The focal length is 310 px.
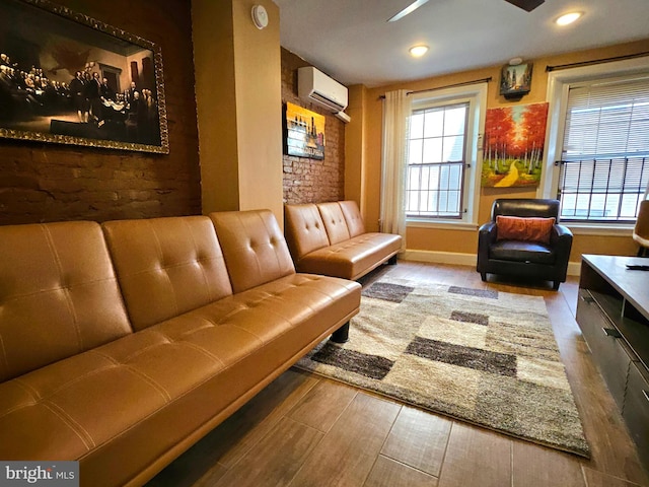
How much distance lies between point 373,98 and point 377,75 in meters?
0.49

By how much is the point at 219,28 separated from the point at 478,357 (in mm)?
2752

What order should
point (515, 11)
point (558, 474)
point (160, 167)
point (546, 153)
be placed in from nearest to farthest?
1. point (558, 474)
2. point (160, 167)
3. point (515, 11)
4. point (546, 153)

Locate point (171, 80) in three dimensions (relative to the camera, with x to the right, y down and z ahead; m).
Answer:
(-1.07, -1.14, 2.21)

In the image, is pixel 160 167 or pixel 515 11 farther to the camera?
pixel 515 11

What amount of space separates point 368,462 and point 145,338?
97 centimetres

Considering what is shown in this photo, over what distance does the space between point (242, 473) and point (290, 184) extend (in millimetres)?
2720

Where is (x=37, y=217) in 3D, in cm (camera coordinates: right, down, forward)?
(-150, -13, 163)

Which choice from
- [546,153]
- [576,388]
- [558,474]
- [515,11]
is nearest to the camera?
[558,474]

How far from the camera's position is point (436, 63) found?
3.62 m

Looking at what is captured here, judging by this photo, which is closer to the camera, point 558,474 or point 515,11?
point 558,474

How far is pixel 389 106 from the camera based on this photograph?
4.28m

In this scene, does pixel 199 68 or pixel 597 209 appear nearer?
pixel 199 68

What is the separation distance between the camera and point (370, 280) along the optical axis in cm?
354

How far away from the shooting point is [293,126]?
3.31 meters

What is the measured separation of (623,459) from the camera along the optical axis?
1.17 m

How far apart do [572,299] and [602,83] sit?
94.8 inches

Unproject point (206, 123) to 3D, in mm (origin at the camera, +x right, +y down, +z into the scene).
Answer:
(-891, -907, 2367)

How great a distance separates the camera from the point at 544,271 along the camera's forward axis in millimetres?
3100

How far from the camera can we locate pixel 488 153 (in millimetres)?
3857

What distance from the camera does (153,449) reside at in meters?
0.85

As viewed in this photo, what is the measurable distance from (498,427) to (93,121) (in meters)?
2.55

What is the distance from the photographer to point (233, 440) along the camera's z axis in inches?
50.4
